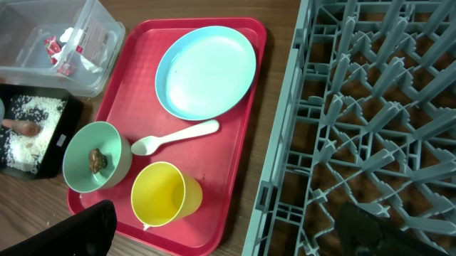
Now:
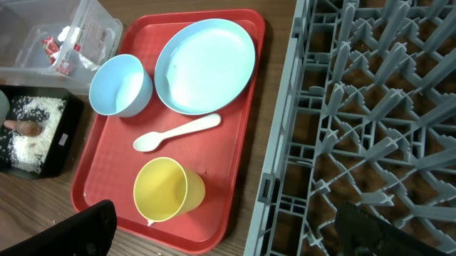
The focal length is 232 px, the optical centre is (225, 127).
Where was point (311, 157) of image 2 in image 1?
[309, 166]
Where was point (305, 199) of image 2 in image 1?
[302, 208]
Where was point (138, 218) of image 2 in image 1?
[134, 222]
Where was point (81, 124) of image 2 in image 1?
[80, 126]
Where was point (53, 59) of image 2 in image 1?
[55, 60]
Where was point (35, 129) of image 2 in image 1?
[33, 129]
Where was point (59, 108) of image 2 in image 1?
[58, 108]
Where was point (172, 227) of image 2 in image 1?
[168, 233]
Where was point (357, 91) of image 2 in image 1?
[355, 102]
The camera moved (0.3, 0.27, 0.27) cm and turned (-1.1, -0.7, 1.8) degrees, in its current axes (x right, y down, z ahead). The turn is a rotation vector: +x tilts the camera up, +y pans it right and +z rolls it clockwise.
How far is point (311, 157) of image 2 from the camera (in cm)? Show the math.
Match in image 1: (309, 166)
Lens distortion: small
Corrected for the turn = (309, 166) rotated by (1.1, 0.7, -1.8) degrees = (313, 159)
Disparity in x = 313 − 311 = 2 px, too small to triangulate
Depth ≈ 31.2 cm
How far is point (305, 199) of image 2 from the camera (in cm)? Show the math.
Match in image 1: (302, 208)
Lens distortion: small
Corrected for the turn = (302, 208) rotated by (1.1, 0.7, -1.8) degrees = (307, 201)
Disparity in x = 307 − 305 = 2 px, too small to triangulate
Depth ≈ 30.3 cm
